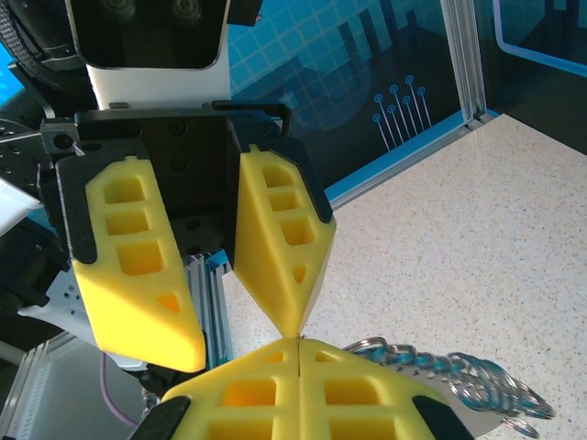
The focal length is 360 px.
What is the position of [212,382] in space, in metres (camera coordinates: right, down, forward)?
(-0.016, 0.030, 0.068)

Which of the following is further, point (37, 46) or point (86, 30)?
point (37, 46)

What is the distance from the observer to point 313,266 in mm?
110

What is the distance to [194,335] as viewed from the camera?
0.088 m

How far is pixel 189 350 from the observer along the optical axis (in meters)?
0.088

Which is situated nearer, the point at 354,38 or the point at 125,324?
the point at 125,324

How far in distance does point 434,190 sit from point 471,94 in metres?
0.261

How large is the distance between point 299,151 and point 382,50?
0.670 m

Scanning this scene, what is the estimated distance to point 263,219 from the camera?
0.115 m

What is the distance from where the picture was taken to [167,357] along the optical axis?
0.303 ft

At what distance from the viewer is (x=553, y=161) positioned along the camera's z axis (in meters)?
0.613

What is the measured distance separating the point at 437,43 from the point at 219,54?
73.3cm

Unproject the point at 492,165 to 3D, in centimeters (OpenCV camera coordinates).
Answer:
(37.2, -10.9, 66.9)

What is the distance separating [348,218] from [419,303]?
0.250m

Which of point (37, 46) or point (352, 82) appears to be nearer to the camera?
point (37, 46)

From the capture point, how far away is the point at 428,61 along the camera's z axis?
73.7 centimetres

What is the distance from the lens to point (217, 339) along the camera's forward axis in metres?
0.699
